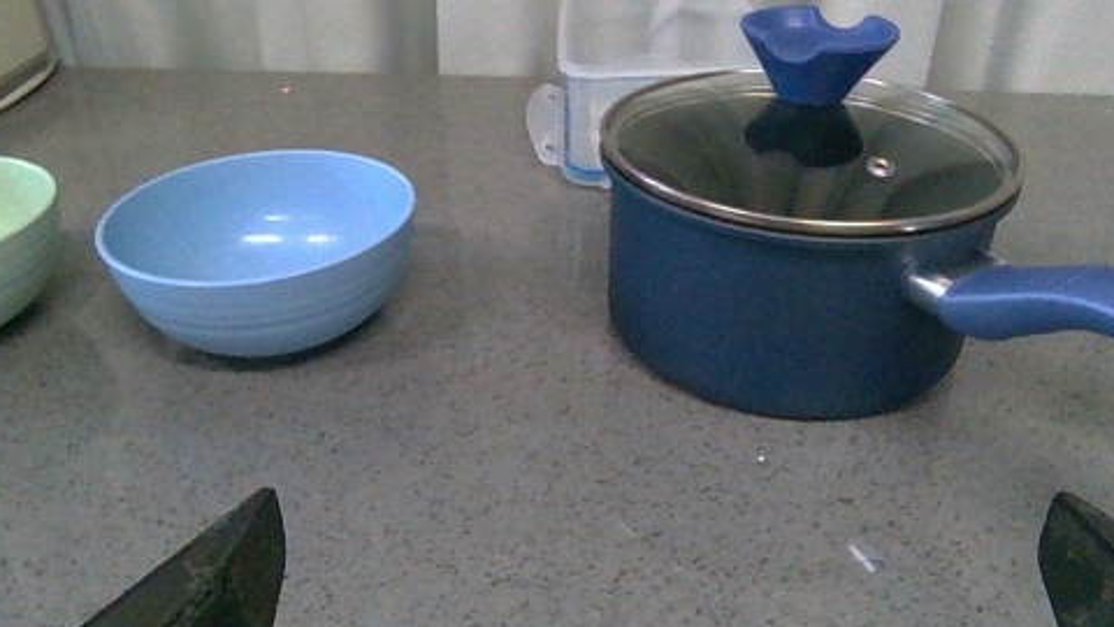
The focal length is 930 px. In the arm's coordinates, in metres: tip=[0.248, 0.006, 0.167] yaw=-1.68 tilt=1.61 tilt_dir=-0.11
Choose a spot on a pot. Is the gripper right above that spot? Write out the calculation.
Pot: pixel (806, 272)
Spot straight below the gripper: below the image
Gap right in the image ~ 0.072 m
Gap up in the image ~ 0.214 m
Image right, in the arm's axes = (cos(yaw), sin(yaw)) = (cos(-1.68), sin(-1.68)) = (-0.109, -0.994)
Image up, in the arm's axes = (-sin(yaw), cos(yaw)) = (0.994, -0.109)
Move = gap right * image right + gap up * image up = 0.072 * (-0.109, -0.994) + 0.214 * (0.994, -0.109) = (0.205, -0.095) m
Target = tip + move = (0.248, 0.006) + (0.205, -0.095) = (0.453, -0.089) m
Distance to move = sqrt(0.205**2 + (-0.095)**2) = 0.226 m
Lined up (within 0.02 m)? 0.226 >= 0.02, so no
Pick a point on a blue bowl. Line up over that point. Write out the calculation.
Blue bowl: pixel (265, 251)
Spot straight below the gripper: below the image
Gap right in the image ~ -0.163 m
Gap up in the image ~ 0.338 m
Image right, in the arm's axes = (cos(yaw), sin(yaw)) = (cos(-1.68), sin(-1.68)) = (-0.109, -0.994)
Image up, in the arm's axes = (-sin(yaw), cos(yaw)) = (0.994, -0.109)
Move = gap right * image right + gap up * image up = -0.163 * (-0.109, -0.994) + 0.338 * (0.994, -0.109) = (0.354, 0.125) m
Target = tip + move = (0.248, 0.006) + (0.354, 0.125) = (0.602, 0.131) m
Distance to move = sqrt(0.354**2 + 0.125**2) = 0.375 m
Lined up before the move (within 0.02 m)? 0.375 >= 0.02, so no
